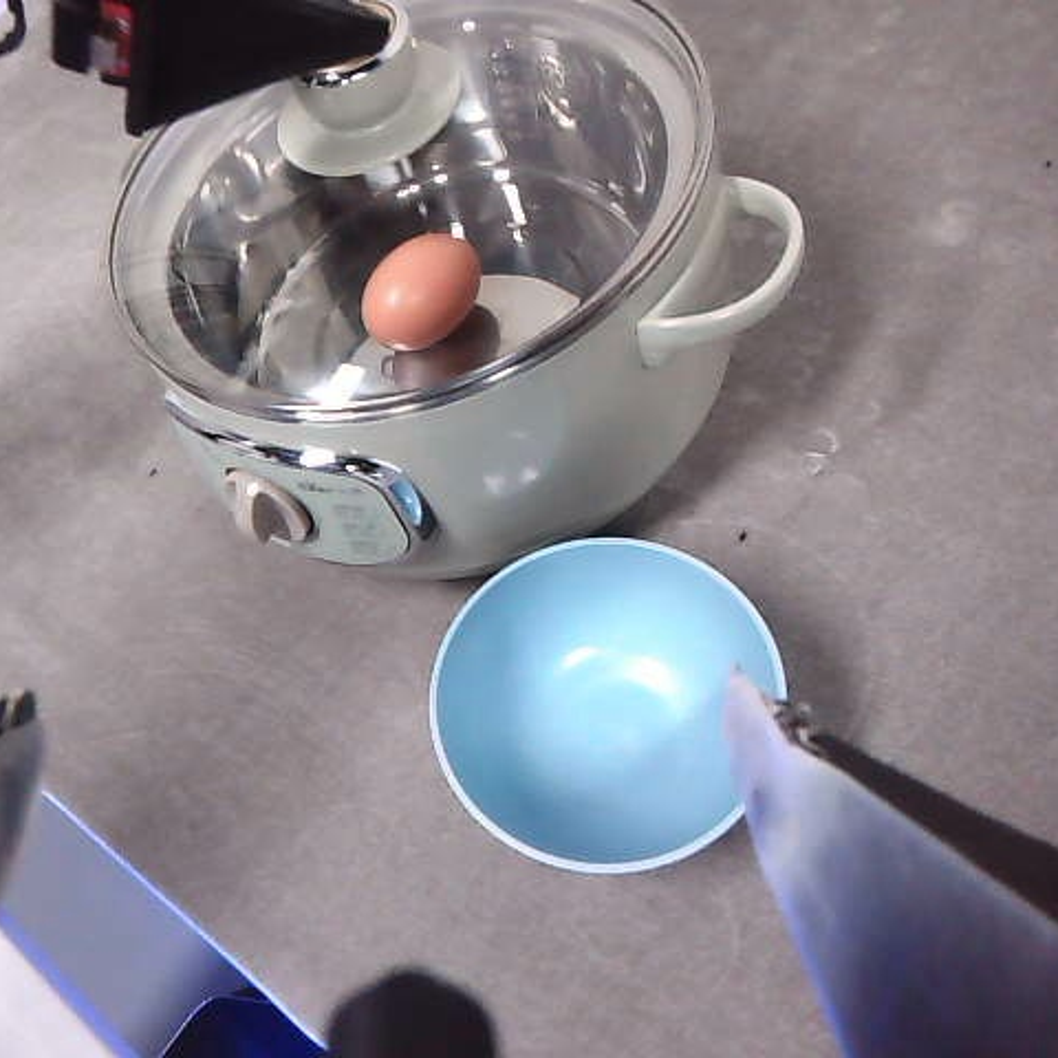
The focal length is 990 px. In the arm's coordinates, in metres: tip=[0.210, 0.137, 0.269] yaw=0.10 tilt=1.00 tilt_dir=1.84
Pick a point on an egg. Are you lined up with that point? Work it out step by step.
Egg: pixel (422, 289)
Going straight down, the gripper lands at: (575, 1026)
Gap right in the image ≈ -0.029 m
Gap up in the image ≈ 0.267 m
Image right, in the arm's axes = (cos(yaw), sin(yaw)) = (cos(0.10), sin(0.10)) = (0.995, 0.100)
Image up, in the arm's axes = (-sin(yaw), cos(yaw)) = (-0.100, 0.995)
Move = gap right · image right + gap up · image up = -0.029 · (0.995, 0.100) + 0.267 · (-0.100, 0.995) = (-0.056, 0.263) m
Target = tip + move = (0.210, 0.137) + (-0.056, 0.263) = (0.154, 0.400) m
Length of the move = √((-0.056)² + 0.263²) = 0.269 m
Lined up (within 0.02 m)? 0.269 ≥ 0.02, so no
